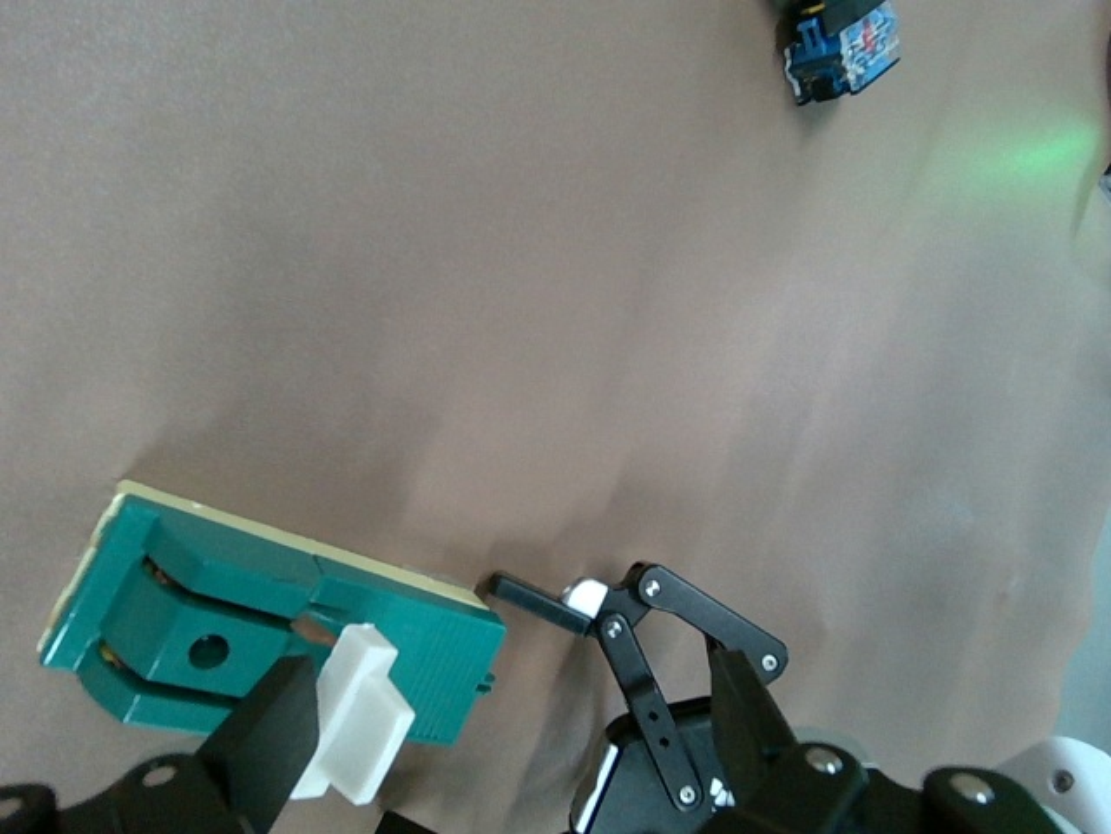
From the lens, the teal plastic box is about 15.0 cm away.
